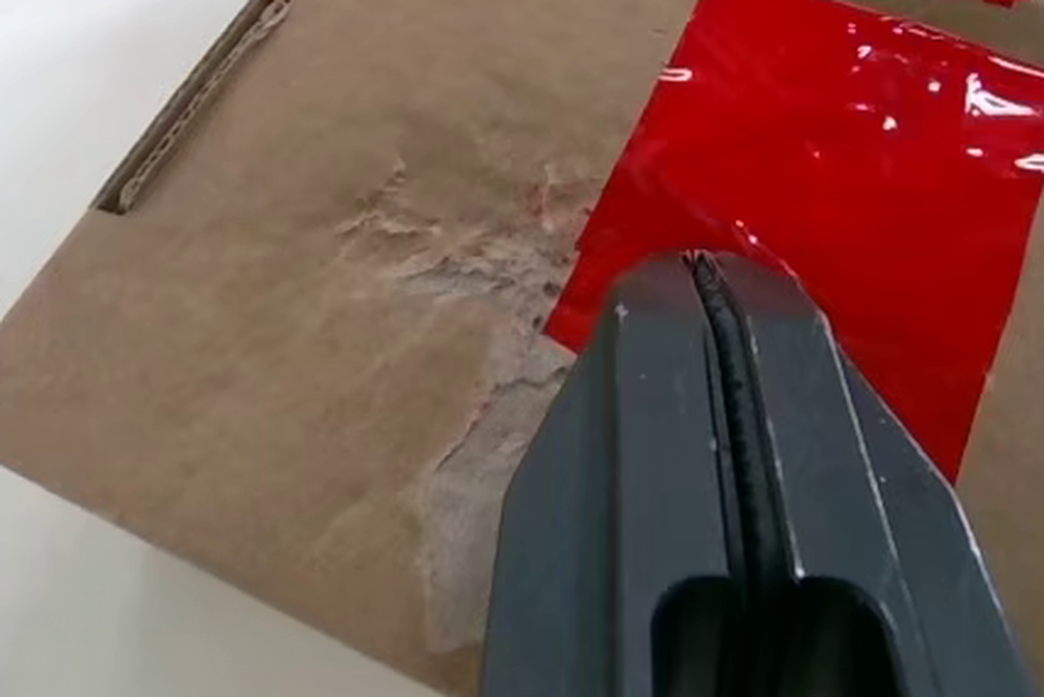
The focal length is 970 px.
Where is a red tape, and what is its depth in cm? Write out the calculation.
Position in the image: (837, 143)
Edge pixels: (626, 146), (1017, 278)
Size in pixels = √((1017 − 626)² + (278 − 146)²) = 413 px
Physical size ≈ 4.5 cm
Depth = focal length × physical size / size in pixels = 970 × 4.5 / 413 = 10.6 cm
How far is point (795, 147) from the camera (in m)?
0.112
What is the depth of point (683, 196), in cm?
10.9
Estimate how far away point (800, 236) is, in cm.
10.6
